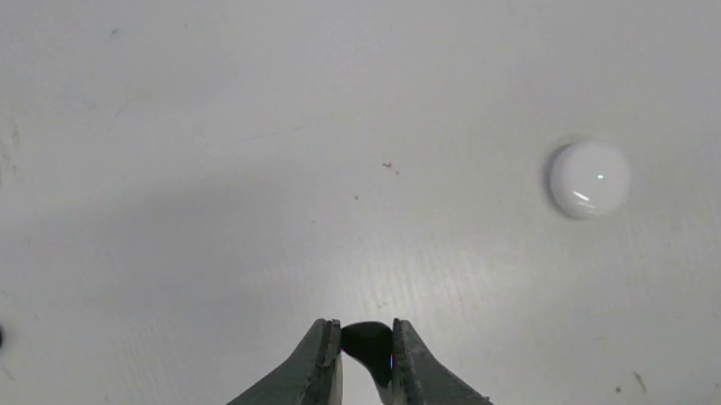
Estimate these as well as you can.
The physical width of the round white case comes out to 0.050 m.
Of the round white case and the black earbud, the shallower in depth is the black earbud.
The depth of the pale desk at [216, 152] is 0.290 m.
